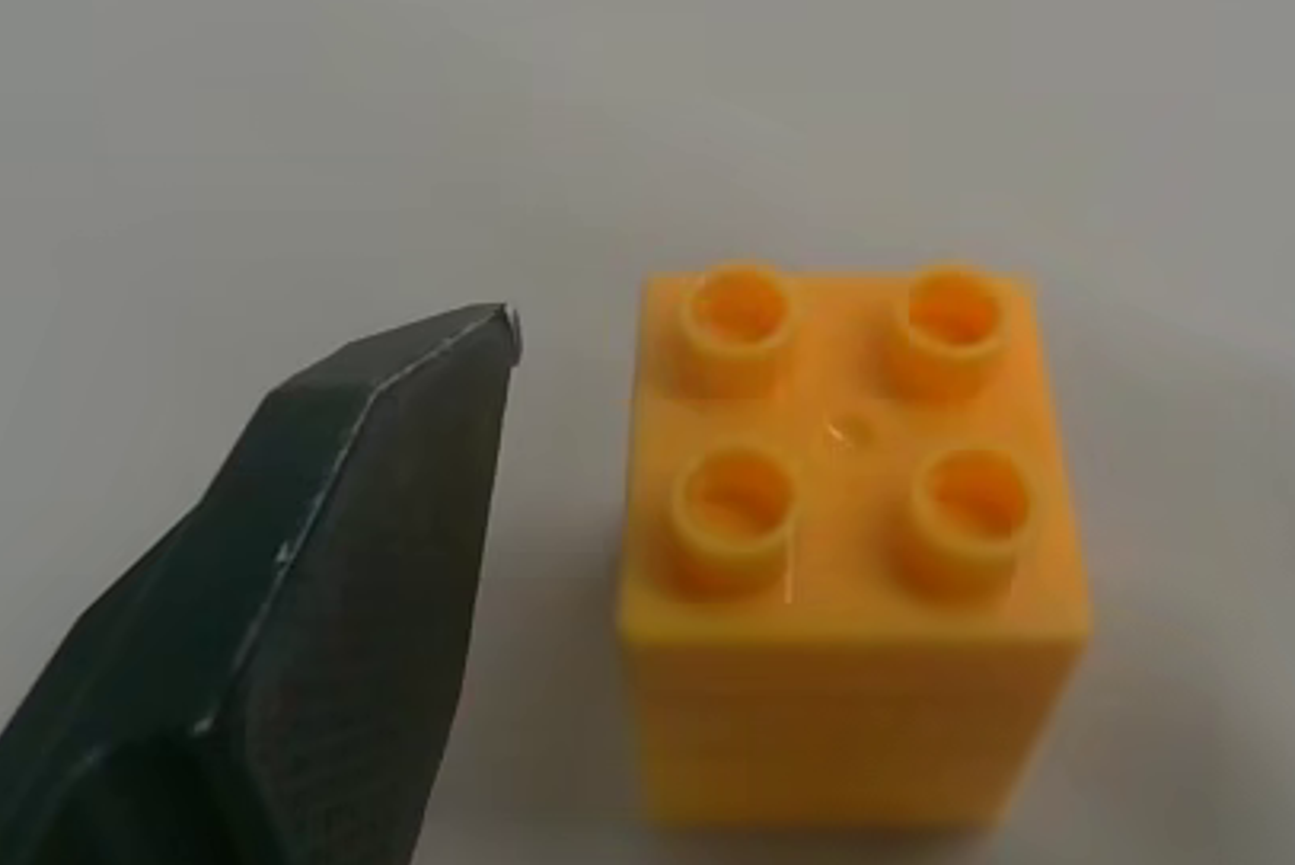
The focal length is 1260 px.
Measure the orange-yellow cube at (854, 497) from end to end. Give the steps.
Real size ≈ 4.4 cm
Edges: (854, 276), (854, 825)
Size in the image = 825 - 276 = 549 px
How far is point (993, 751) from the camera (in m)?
0.093
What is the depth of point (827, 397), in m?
0.092
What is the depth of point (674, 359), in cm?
9.3
